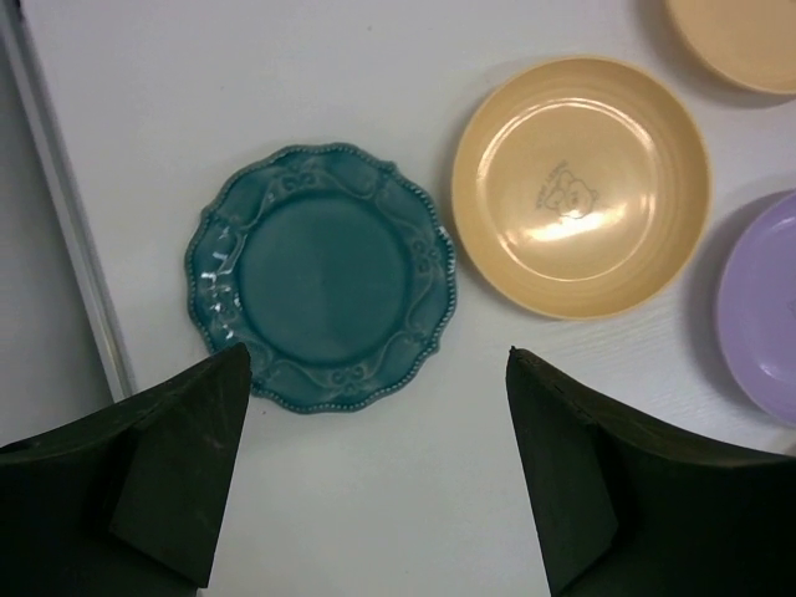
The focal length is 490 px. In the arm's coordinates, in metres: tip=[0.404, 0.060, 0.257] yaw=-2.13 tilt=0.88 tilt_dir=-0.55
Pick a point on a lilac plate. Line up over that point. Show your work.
Lilac plate: pixel (755, 310)
Where the gripper would land: (396, 326)
Offset right in the picture: about 0.291 m
Offset up in the picture: about 0.010 m
Picture right, in the arm's axes = (cos(yaw), sin(yaw)) = (cos(-2.13), sin(-2.13)) = (-0.531, -0.848)
Picture up, in the arm's axes = (-sin(yaw), cos(yaw)) = (0.848, -0.531)
Move = offset right * picture right + offset up * picture up = 0.291 * (-0.531, -0.848) + 0.010 * (0.848, -0.531) = (-0.146, -0.252) m
Goal = tip + move = (0.404, 0.060) + (-0.146, -0.252) = (0.258, -0.192) m
Distance to move = sqrt((-0.146)^2 + (-0.252)^2) = 0.291 m
Lined up before the move (within 0.02 m)? 0.291 >= 0.02, so no
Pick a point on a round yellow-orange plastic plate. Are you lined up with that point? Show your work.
Round yellow-orange plastic plate: pixel (581, 171)
Where the gripper would land: (396, 326)
Offset right in the picture: about 0.148 m
Offset up in the picture: about 0.122 m
Picture right, in the arm's axes = (cos(yaw), sin(yaw)) = (cos(-2.13), sin(-2.13)) = (-0.531, -0.848)
Picture up, in the arm's axes = (-sin(yaw), cos(yaw)) = (0.848, -0.531)
Move = offset right * picture right + offset up * picture up = 0.148 * (-0.531, -0.848) + 0.122 * (0.848, -0.531) = (0.025, -0.190) m
Goal = tip + move = (0.404, 0.060) + (0.025, -0.190) = (0.429, -0.130) m
Distance to move = sqrt(0.025^2 + (-0.190)^2) = 0.192 m
Lined up (within 0.02 m)? 0.192 >= 0.02, so no
